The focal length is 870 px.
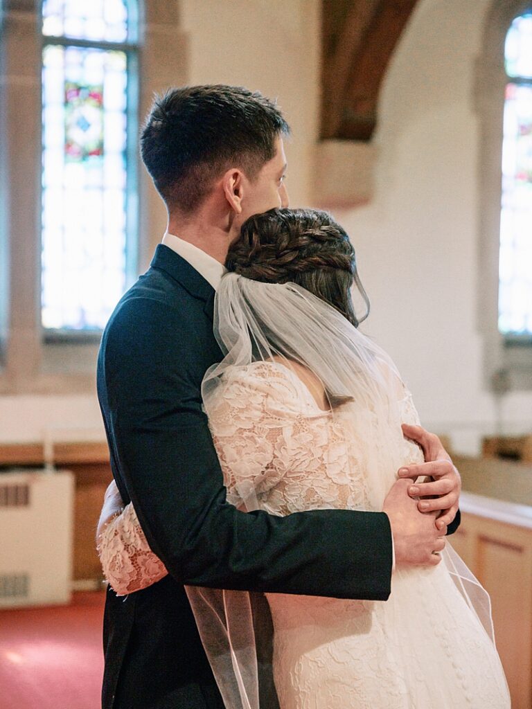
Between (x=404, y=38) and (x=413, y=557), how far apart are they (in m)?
6.20

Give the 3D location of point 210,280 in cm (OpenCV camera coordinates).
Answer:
(-10, -14, 161)

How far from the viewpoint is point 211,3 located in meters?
6.23

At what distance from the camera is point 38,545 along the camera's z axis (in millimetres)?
5582

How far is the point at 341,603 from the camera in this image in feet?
4.80

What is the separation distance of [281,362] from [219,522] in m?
0.32

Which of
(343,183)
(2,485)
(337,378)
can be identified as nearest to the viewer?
(337,378)

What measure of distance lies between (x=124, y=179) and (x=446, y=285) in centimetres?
270

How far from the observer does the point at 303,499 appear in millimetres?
1444

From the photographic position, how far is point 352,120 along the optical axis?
6.45m

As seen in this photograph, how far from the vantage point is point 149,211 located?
620 centimetres

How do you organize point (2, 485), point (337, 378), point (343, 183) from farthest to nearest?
point (343, 183), point (2, 485), point (337, 378)

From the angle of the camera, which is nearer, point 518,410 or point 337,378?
point 337,378

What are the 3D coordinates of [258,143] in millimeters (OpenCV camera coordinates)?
(-14, -382, 1569)

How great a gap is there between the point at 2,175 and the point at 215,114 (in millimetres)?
4743

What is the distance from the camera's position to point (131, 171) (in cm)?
639

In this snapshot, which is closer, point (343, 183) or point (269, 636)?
point (269, 636)

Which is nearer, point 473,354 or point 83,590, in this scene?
point 83,590

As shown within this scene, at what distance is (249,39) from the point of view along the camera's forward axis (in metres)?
6.34

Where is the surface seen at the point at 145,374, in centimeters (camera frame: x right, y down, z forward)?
(-19, 3, 137)

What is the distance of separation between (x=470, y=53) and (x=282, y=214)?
616 centimetres

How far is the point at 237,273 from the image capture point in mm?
1598

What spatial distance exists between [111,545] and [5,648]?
3614mm
